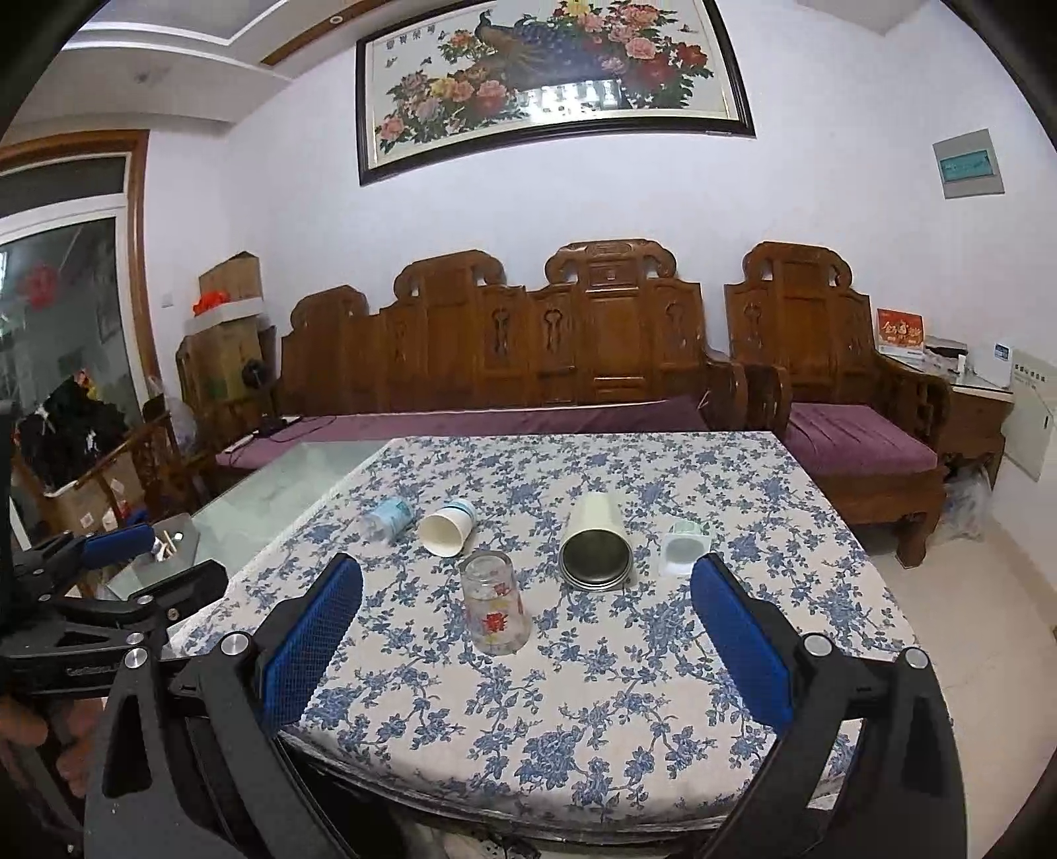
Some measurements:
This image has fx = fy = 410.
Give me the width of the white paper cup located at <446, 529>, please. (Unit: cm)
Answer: 6.7 centimetres
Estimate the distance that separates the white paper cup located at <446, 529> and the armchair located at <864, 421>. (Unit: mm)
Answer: 1409 millimetres
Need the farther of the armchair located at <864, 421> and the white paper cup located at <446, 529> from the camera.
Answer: the armchair
